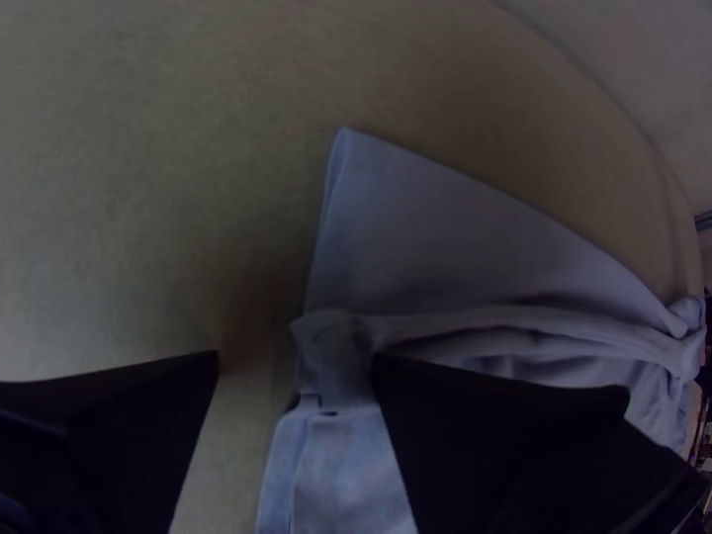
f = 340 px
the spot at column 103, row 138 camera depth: 106 mm.
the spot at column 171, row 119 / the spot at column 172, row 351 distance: 96 mm.
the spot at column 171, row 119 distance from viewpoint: 119 mm.
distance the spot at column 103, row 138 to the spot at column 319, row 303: 114 mm.
